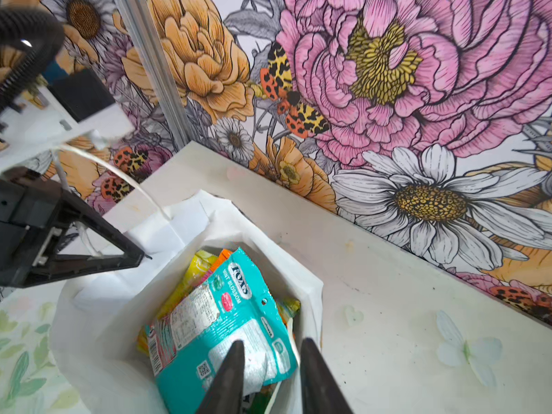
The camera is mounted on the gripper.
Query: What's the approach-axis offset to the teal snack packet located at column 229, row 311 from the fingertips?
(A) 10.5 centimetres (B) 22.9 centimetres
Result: A
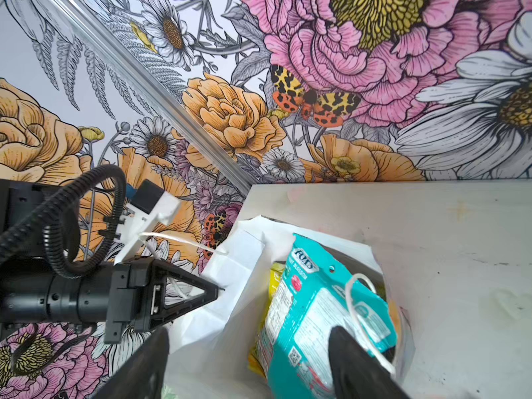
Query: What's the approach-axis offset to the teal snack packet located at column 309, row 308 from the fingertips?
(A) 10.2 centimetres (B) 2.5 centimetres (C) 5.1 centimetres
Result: A
